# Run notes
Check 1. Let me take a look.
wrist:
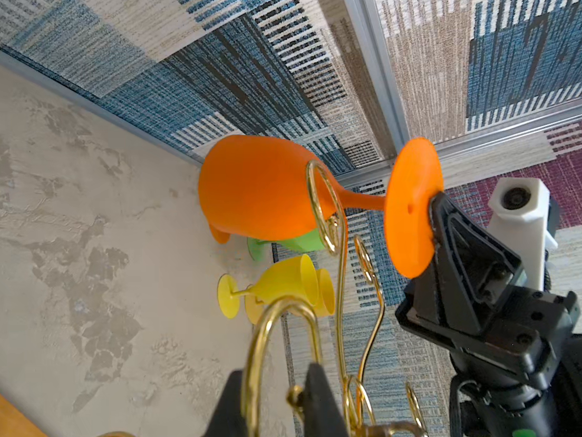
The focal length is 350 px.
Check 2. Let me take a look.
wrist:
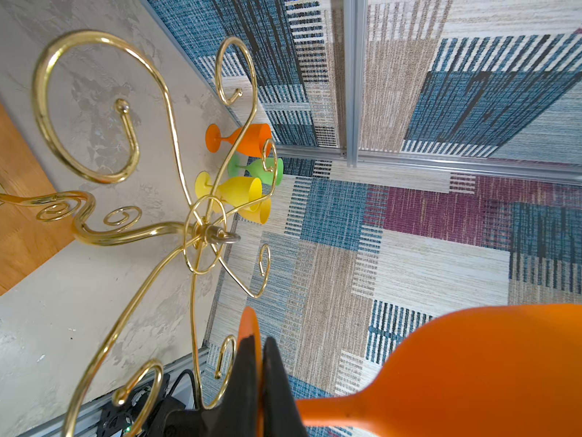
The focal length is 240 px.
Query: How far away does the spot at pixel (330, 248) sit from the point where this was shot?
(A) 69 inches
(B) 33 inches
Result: (B) 33 inches
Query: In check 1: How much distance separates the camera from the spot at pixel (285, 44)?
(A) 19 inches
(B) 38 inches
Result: (A) 19 inches
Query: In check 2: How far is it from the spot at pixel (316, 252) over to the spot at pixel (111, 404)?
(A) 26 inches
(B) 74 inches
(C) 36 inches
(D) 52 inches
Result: (A) 26 inches
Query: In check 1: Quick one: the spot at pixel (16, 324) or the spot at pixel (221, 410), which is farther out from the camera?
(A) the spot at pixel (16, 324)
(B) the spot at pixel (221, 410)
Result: (A) the spot at pixel (16, 324)
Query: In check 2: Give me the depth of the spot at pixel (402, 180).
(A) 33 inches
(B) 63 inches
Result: (A) 33 inches
